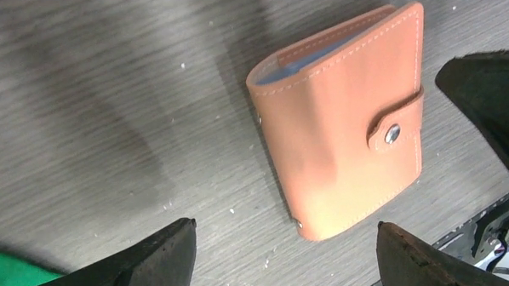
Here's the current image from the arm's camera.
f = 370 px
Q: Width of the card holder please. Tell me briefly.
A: I'd put it at 7.5 centimetres.
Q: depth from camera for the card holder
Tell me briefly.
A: That's 14.1 centimetres.
